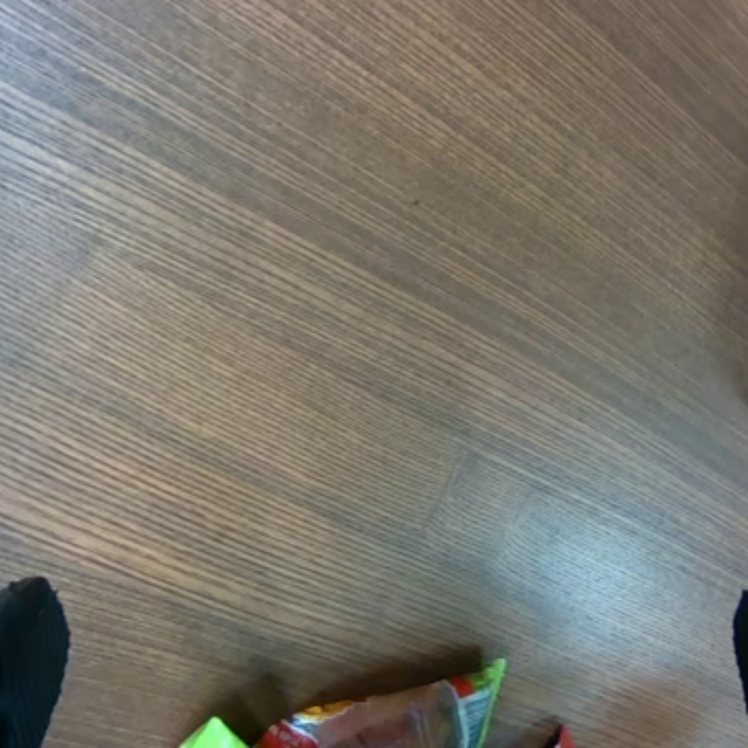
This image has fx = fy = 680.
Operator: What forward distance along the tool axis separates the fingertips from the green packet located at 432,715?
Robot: 112 millimetres
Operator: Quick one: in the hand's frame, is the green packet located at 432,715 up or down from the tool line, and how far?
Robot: Down 170 millimetres
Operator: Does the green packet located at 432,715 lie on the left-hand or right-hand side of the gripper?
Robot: Right
